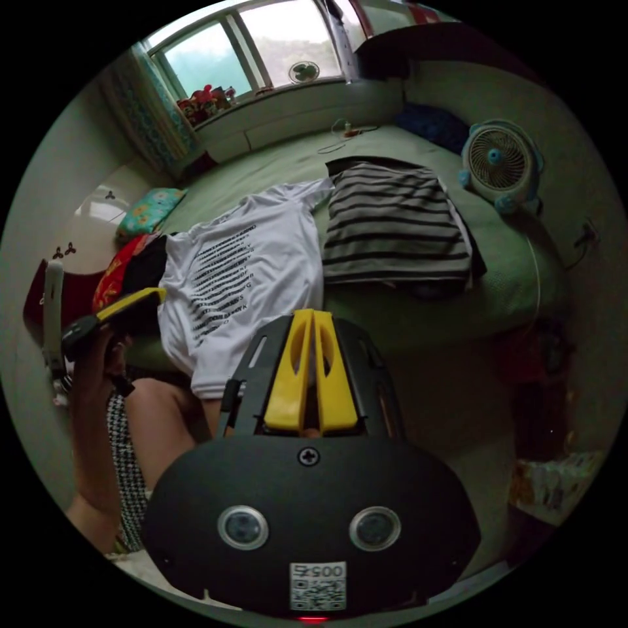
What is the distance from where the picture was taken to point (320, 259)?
397 millimetres

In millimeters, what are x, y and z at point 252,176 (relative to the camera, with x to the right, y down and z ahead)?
(-348, -836, 854)

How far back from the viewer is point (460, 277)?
264mm

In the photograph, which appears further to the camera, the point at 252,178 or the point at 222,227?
the point at 252,178

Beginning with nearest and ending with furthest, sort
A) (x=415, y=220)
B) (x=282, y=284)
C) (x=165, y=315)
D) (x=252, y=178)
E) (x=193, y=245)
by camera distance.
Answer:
(x=415, y=220)
(x=282, y=284)
(x=165, y=315)
(x=193, y=245)
(x=252, y=178)

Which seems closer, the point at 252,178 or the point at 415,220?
the point at 415,220

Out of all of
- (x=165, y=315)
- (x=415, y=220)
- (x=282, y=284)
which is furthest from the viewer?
(x=165, y=315)

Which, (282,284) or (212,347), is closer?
(212,347)

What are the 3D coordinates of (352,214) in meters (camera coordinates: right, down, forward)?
(0.084, -0.210, 0.333)

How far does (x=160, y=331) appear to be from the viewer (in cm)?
49.5

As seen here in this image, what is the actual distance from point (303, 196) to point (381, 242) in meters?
0.41

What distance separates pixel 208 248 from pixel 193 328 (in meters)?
0.32

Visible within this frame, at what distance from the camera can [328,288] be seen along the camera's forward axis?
384 mm

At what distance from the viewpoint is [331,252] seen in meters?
0.36

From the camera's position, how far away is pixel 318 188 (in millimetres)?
565

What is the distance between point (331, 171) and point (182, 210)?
1.17 meters

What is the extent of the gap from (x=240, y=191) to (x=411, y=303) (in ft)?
3.11

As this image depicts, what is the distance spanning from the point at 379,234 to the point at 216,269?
19.43 inches

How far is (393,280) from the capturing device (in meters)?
0.30

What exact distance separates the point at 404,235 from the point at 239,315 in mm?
382

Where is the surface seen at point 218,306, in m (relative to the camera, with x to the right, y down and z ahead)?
(-0.254, -0.032, 0.457)

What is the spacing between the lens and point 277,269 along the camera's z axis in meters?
0.45

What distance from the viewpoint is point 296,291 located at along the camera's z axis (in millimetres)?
400
